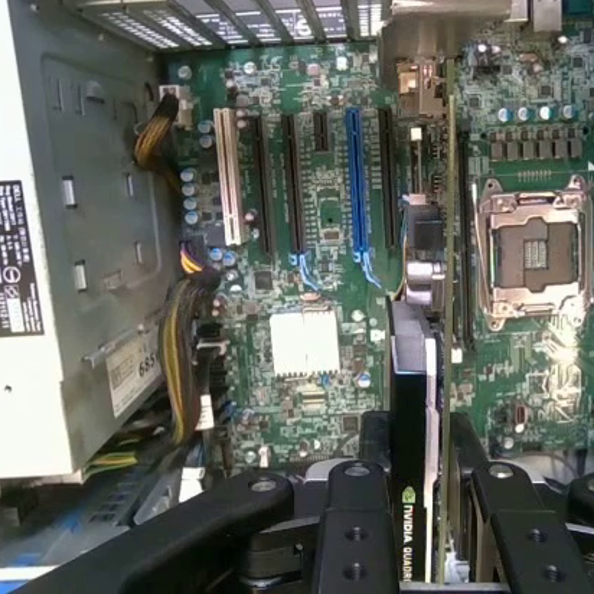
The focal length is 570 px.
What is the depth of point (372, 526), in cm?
9.0
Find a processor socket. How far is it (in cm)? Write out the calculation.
Location: (534, 234)
Edges: (529, 192), (538, 314)
Span in pixels = sqrt((538 - 529)^2 + (314 - 192)^2) = 122 px
Actual span: about 8.2 cm
Distance = focal length * actual span / span in pixels = 570 * 8.2 / 122 = 38.3 cm
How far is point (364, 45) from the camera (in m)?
0.354
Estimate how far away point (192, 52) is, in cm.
35.5
